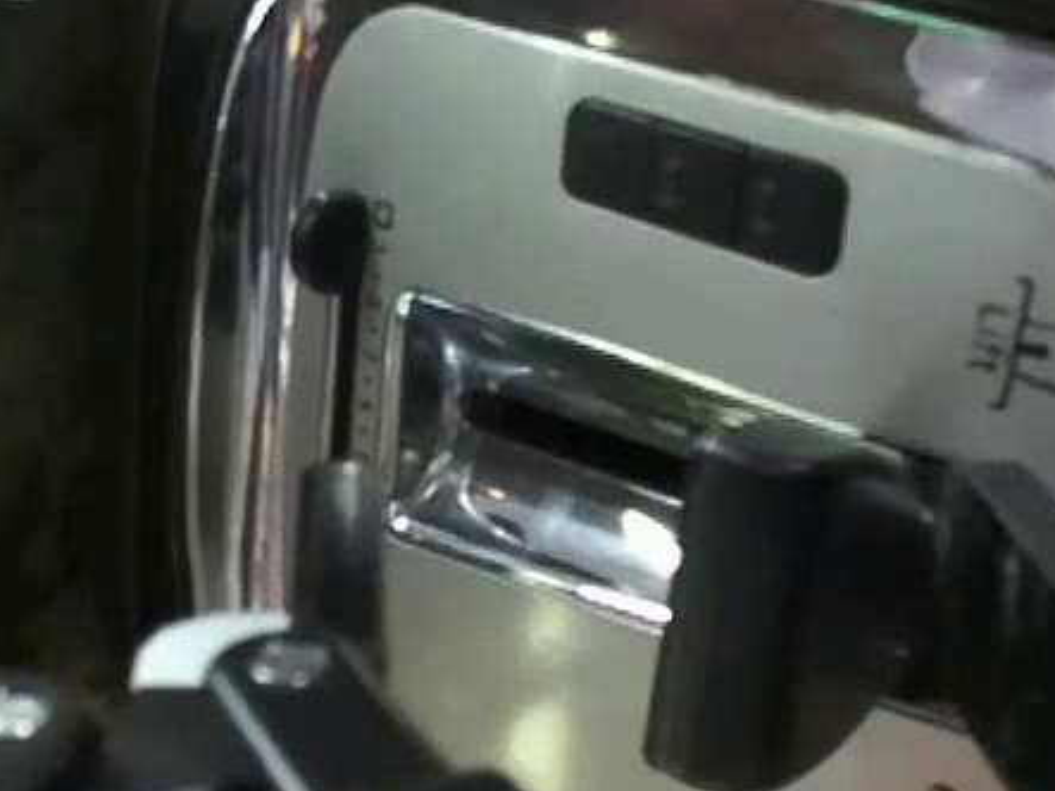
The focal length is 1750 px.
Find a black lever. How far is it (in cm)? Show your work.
Pixel: (806, 584)
Edge pixels: (770, 790), (828, 435)
Apparent size = sqrt((828 - 770)^2 + (790 - 435)^2) = 360 px
Actual size: about 3.6 cm
Distance = focal length * actual size / apparent size = 1750 * 3.6 / 360 = 17.5 cm
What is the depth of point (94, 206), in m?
0.268
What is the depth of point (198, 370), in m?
0.245
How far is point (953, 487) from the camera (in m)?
0.167
